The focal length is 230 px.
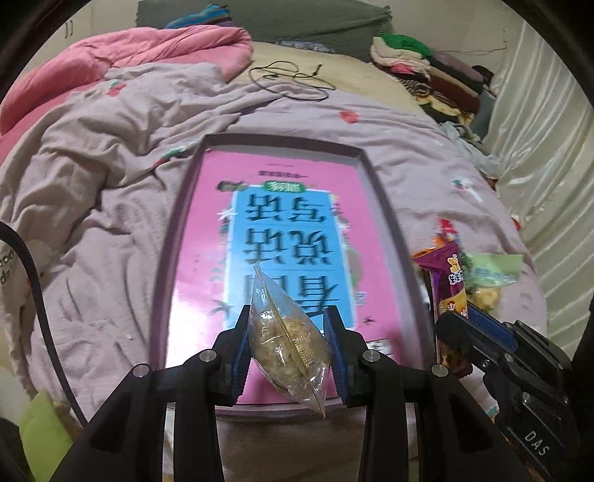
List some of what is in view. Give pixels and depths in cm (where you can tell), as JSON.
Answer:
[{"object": "clear snack bag", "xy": [288, 341]}, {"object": "pink tray", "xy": [386, 208], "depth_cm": 25.0}]

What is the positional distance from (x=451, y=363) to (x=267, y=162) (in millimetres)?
287

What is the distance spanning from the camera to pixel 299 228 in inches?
9.32

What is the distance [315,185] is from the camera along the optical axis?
0.28 meters

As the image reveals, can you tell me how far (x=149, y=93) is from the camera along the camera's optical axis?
0.28 metres

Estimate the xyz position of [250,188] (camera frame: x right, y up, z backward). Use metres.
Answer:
(-0.049, 0.075, -0.255)

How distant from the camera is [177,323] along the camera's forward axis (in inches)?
6.51

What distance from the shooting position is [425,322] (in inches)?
6.88

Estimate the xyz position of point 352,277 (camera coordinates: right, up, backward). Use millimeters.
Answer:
(59, -23, -218)

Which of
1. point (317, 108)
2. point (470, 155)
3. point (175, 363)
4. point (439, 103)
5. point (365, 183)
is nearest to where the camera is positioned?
point (175, 363)

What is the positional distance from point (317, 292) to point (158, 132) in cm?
33.2

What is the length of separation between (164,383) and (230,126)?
351mm

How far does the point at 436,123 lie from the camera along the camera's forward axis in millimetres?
641

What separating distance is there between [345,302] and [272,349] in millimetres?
134

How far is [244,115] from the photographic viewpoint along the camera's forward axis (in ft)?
1.14

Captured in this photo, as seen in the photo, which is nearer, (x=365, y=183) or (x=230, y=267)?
(x=230, y=267)

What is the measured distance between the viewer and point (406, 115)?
21.31 inches
